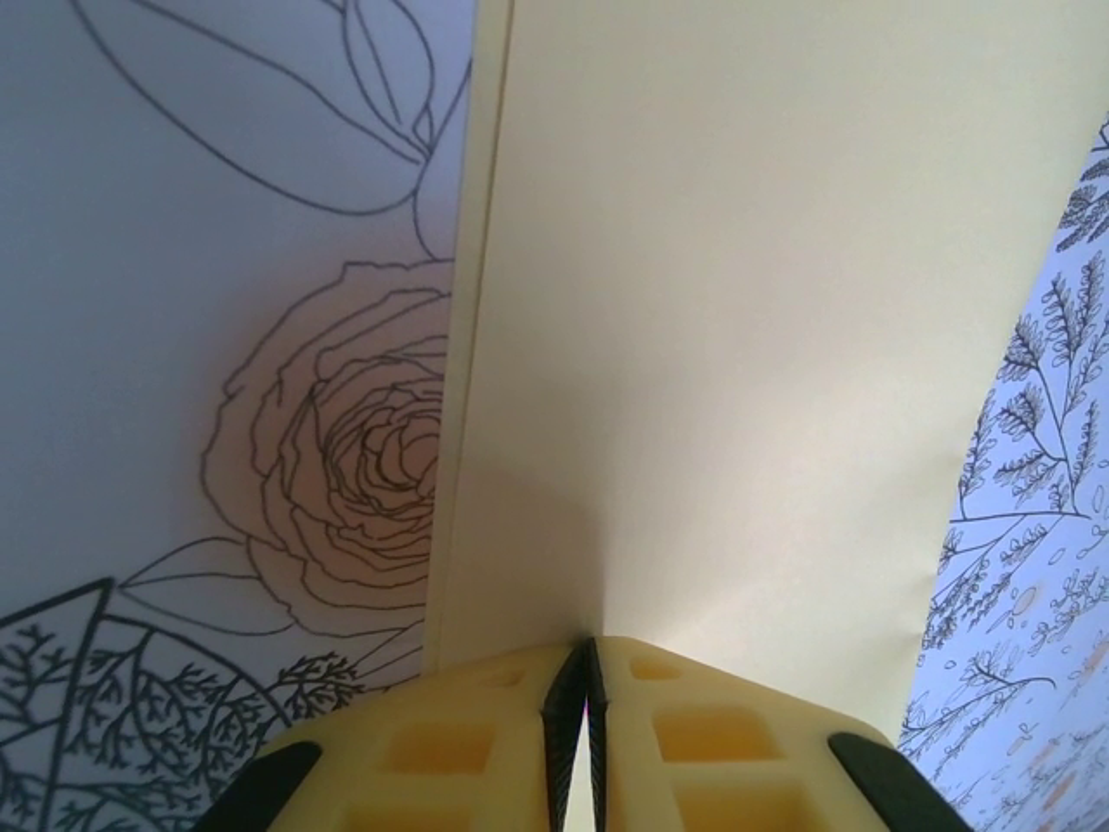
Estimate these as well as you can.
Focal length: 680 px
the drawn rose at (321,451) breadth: 2.0 centimetres
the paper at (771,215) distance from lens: 7.6 centimetres
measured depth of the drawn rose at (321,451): 6.2 centimetres
